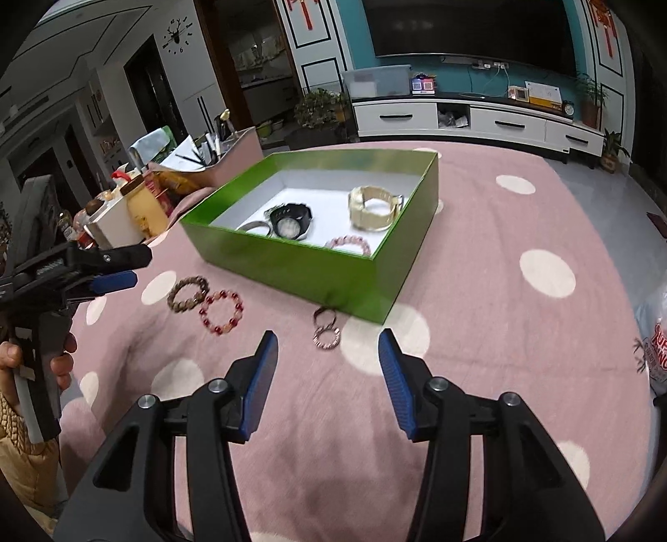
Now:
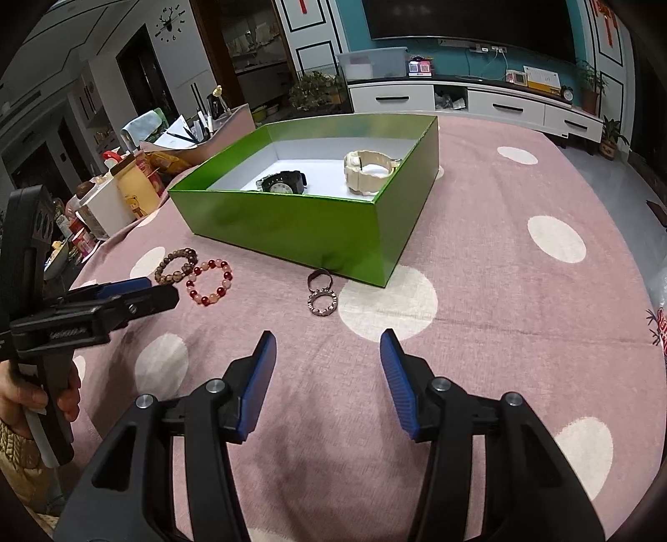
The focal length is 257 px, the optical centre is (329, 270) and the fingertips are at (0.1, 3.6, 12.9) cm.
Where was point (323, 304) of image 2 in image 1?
[327, 338]
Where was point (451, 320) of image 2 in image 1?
[441, 356]
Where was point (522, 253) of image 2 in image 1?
[513, 290]
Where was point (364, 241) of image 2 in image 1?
[364, 279]
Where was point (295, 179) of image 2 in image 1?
[301, 213]
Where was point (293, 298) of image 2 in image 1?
[300, 332]
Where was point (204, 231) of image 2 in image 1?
[214, 260]
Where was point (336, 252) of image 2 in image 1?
[339, 290]
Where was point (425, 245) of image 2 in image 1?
[421, 283]
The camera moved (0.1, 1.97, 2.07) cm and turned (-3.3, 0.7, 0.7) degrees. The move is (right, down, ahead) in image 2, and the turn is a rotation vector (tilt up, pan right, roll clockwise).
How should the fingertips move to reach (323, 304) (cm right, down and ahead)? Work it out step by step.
Same point in image 1: (327, 338)
Lens distortion: too large to triangulate
Depth by eye ~ 19.2 cm
Right of the camera = (x - centre x) * depth / focal length = (323 - 329) * 19.2 / 257 = -0.4 cm
Down from the camera = (y - centre y) * depth / focal length = (304 - 270) * 19.2 / 257 = 2.5 cm
Offset = (right, down, depth) - fingertips = (-0.4, 2.5, 19.2) - (0.1, 3.6, 12.9) = (-0.5, -1.1, 6.3) cm
Would closing now pinch that exact spot? no
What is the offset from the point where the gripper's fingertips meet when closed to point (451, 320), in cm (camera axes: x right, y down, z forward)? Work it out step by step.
Same point in image 1: (441, 356)
Lens distortion: too large to triangulate
Depth by eye ~ 15.7 cm
Right of the camera ~ 8.2 cm
Down from the camera ~ 3.3 cm
Offset = (right, down, depth) - fingertips = (8.2, 3.3, 15.7) - (0.1, 3.6, 12.9) = (8.1, -0.3, 2.8) cm
Would closing now pinch that exact spot? no
